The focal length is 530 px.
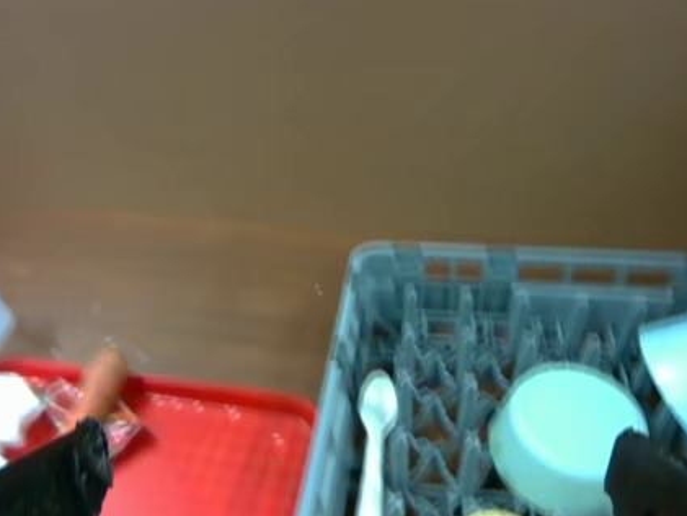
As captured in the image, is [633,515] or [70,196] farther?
[70,196]

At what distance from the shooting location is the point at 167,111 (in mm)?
705

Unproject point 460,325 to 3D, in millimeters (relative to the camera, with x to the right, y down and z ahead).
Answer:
(122, 70, 546)

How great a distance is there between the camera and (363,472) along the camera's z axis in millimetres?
432

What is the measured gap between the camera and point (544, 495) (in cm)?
37.0

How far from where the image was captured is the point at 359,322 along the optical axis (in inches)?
20.74

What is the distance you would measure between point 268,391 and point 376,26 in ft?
1.337

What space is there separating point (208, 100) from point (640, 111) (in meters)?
0.515

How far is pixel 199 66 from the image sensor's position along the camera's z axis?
25.81 inches

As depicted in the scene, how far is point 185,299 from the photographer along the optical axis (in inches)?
26.06

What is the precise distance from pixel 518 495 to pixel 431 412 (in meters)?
0.115

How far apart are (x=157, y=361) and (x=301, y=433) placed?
19.2 centimetres

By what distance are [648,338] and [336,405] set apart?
26.1 cm

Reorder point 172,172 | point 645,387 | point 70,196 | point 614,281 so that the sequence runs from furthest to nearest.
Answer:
point 70,196 → point 172,172 → point 614,281 → point 645,387

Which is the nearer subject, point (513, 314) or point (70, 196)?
point (513, 314)

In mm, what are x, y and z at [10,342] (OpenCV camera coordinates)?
(-389, 98, 625)

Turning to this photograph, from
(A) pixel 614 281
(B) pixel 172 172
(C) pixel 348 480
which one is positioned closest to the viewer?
(C) pixel 348 480

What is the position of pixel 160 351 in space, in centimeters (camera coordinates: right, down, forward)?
(-20.4, 10.5, 59.6)

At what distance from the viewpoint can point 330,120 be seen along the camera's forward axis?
0.663m

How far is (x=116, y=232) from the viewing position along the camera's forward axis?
794 mm

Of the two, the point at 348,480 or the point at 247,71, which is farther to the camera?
the point at 247,71

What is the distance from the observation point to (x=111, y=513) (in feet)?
1.460

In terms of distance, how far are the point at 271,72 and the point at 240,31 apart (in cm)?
5.6
